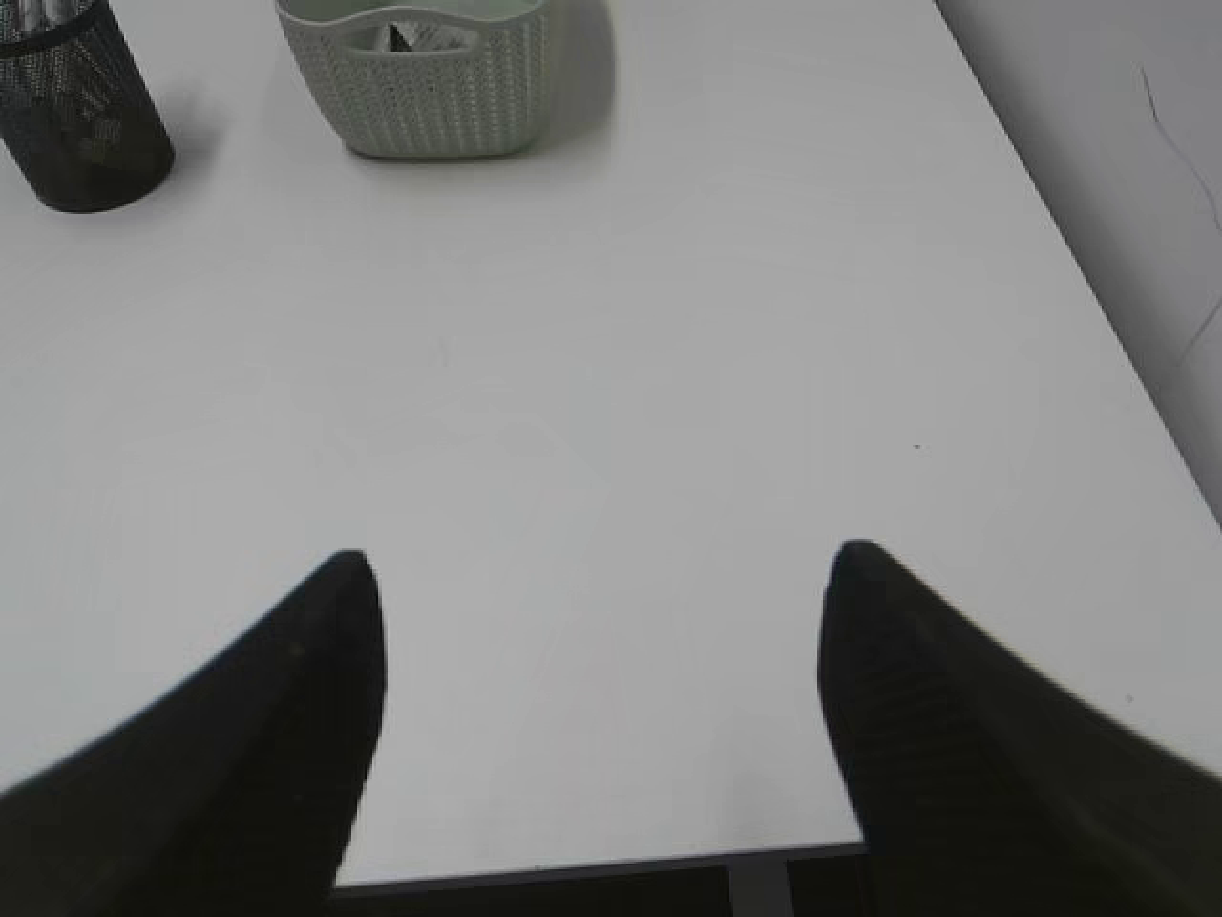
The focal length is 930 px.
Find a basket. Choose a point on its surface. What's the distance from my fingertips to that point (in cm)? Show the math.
Where the fingertips would meet: pixel (606, 619), depth ~ 12.1 cm
Basket: pixel (430, 77), depth ~ 47.7 cm
Forward = object depth - fingertip depth = 47.7 - 12.1 = 35.6 cm
Right of the fingertips ~ -9.2 cm
Down from the fingertips ~ -20.1 cm
Total distance = sqrt(forward**2 + right**2 + down**2) = sqrt(35.6**2 + (-9.2)**2 + (-20.1)**2) = 41.9 cm
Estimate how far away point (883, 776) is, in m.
0.101
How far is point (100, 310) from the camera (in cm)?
46.3
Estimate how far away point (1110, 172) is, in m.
0.495
